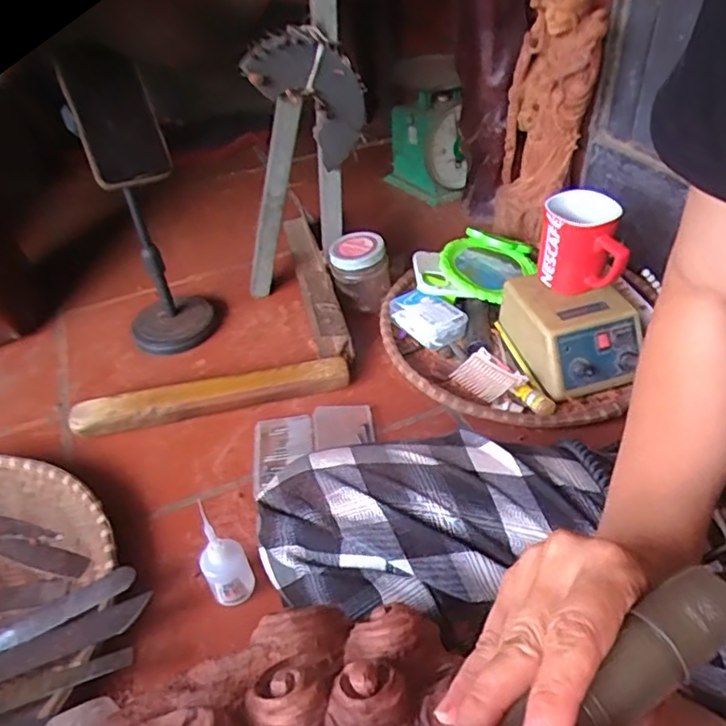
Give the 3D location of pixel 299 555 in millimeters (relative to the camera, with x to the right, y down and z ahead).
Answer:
(-43, 128, 402)

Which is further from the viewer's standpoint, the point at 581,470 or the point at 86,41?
the point at 86,41

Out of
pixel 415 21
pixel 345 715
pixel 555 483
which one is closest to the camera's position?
pixel 345 715

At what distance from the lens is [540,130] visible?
758 mm

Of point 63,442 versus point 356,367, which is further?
point 356,367

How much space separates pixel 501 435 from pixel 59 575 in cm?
44.1

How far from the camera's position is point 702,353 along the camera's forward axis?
34.7 cm

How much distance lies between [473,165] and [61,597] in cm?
78.9

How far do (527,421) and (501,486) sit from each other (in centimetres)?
22.8

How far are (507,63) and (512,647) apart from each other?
0.76 meters

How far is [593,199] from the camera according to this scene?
633mm

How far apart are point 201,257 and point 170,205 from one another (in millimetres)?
99

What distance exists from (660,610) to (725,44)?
21.9 cm

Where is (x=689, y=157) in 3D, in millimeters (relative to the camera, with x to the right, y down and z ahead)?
(155, -98, 286)

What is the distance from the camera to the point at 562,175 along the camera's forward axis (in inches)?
31.26

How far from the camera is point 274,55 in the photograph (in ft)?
1.92

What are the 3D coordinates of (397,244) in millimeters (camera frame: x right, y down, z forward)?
(54, -183, 927)

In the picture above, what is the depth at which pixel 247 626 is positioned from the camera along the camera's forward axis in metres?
0.50

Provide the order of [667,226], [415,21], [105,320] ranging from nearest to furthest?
1. [667,226]
2. [105,320]
3. [415,21]

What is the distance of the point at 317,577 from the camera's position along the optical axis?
1.295ft

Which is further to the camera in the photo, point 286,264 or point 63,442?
point 286,264

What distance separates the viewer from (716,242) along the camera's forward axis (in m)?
0.33

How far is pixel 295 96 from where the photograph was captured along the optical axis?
621mm
